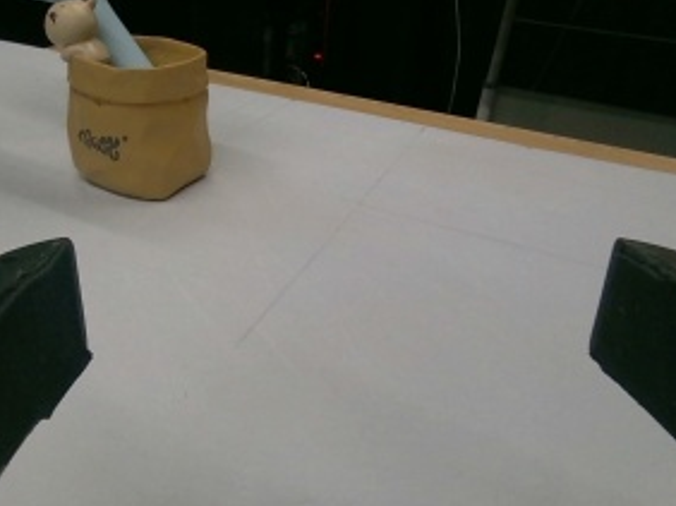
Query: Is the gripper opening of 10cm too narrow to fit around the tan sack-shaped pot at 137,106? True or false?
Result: false
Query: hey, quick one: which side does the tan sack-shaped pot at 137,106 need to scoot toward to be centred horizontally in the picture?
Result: right
